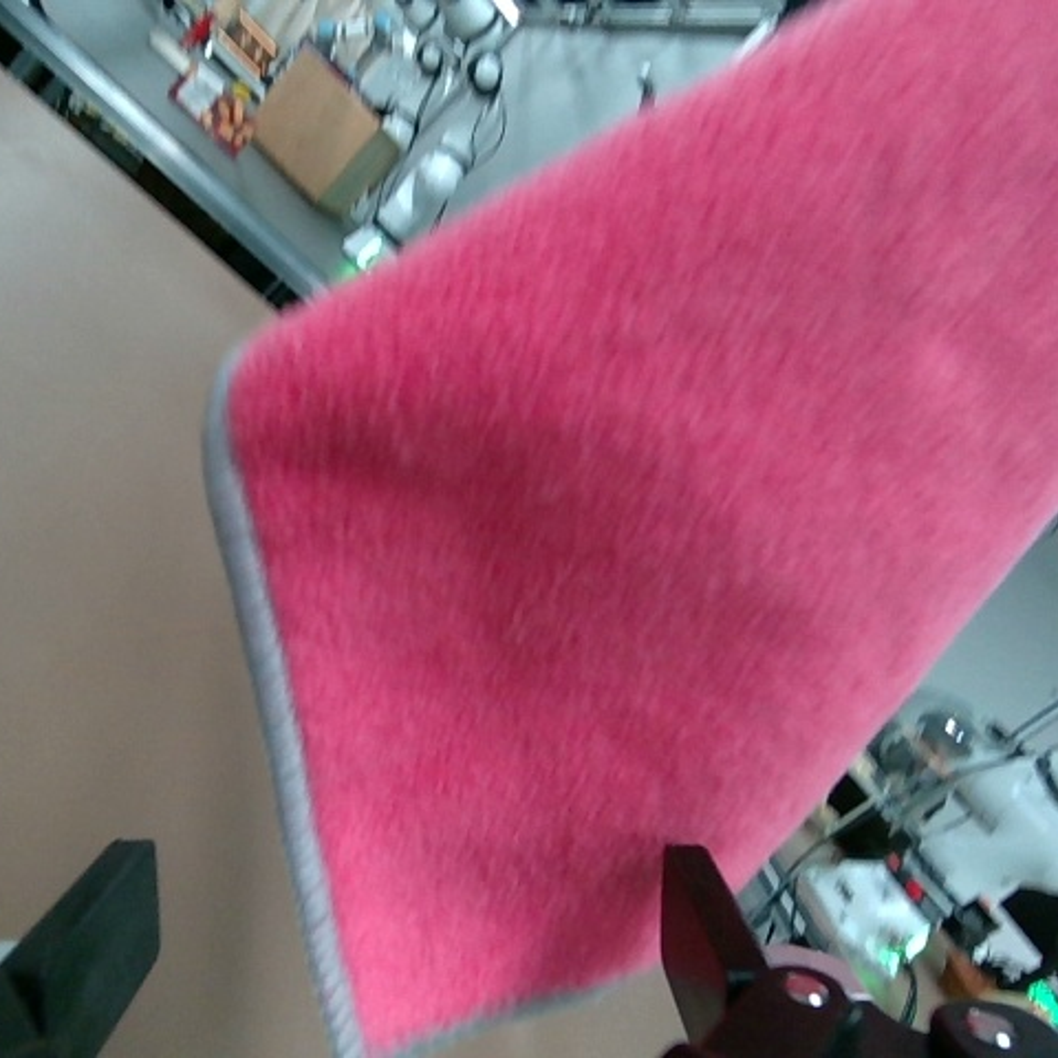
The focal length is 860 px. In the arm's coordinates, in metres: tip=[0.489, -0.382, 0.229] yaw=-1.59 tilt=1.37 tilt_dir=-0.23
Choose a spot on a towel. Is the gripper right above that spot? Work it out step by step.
Towel: pixel (682, 530)
Going straight down, the gripper lands at: (413, 861)
Gap right in the picture: about -0.019 m (measured parallel to the ground, though from here the point appears right of the landing spot)
Gap up in the picture: about -0.006 m (measured parallel to the ground, though from here the point appears above the landing spot)
Picture right, in the arm's axes = (cos(yaw), sin(yaw)) = (cos(-1.59), sin(-1.59)) = (-0.019, -1.000)
Picture up, in the arm's axes = (-sin(yaw), cos(yaw)) = (1.000, -0.019)
Move = gap right * picture right + gap up * picture up = -0.019 * (-0.019, -1.000) + (-0.006) * (1.000, -0.019) = (-0.006, 0.019) m
New position = tip + move = (0.489, -0.382) + (-0.006, 0.019) = (0.483, -0.363) m
Length of the move = sqrt((-0.006)^2 + 0.019^2) = 0.01992 m
Lined up (within 0.02 m)? 0.01992 < 0.02, so yes
